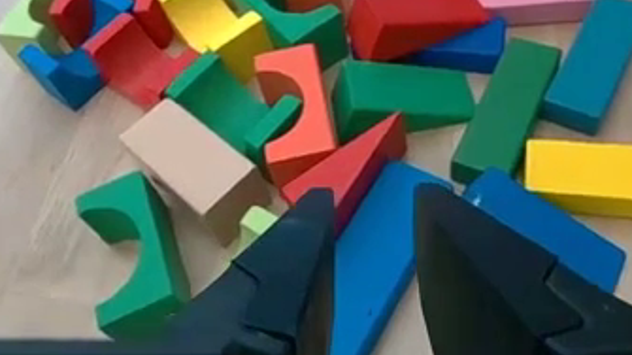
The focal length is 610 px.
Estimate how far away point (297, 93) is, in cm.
27.0
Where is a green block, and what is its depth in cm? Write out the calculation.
Pixel: (510, 102)
Edges: (480, 102), (531, 126)
Span in the image = sqrt((531 - 480)^2 + (126 - 102)^2) = 56 px
True span ≈ 2.3 cm
Distance from the camera = focal length * true span / span in the image = 610 * 2.3 / 56 = 25.1 cm
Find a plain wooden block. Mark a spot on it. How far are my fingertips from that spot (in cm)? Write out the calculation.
Where the fingertips would meet: pixel (373, 225), depth ≈ 11.0 cm
Plain wooden block: pixel (204, 170), depth ≈ 24.8 cm
Forward = object depth - fingertip depth = 24.8 - 11.0 = 13.8 cm
Right of the fingertips ≈ -5.5 cm
Down from the fingertips ≈ 0.2 cm
Straight-line distance = sqrt(forward^2 + right^2 + down^2) = sqrt(13.8^2 + (-5.5)^2 + 0.2^2) = 14.9 cm
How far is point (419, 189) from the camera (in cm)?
10.4
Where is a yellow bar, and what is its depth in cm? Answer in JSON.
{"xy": [619, 180], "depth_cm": 23.1}
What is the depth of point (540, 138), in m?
0.263
